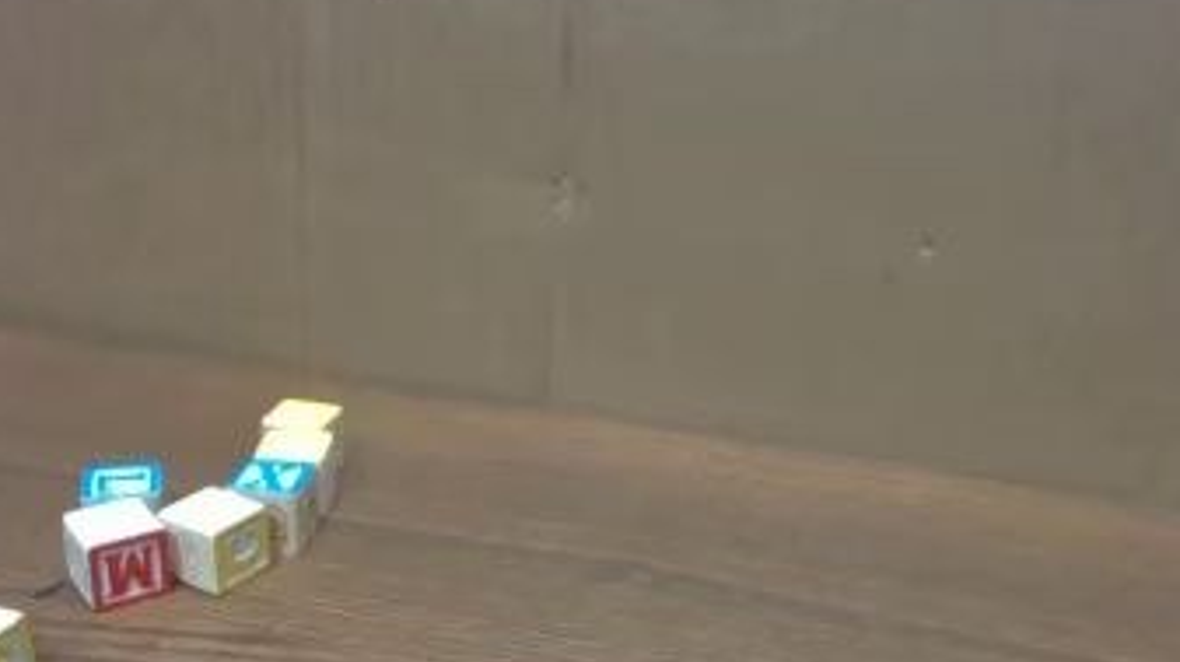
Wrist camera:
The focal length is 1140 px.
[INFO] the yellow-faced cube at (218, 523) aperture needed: 0.038 m
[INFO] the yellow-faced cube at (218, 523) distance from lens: 0.445 m
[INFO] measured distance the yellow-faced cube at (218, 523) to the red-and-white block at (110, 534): 0.039 m
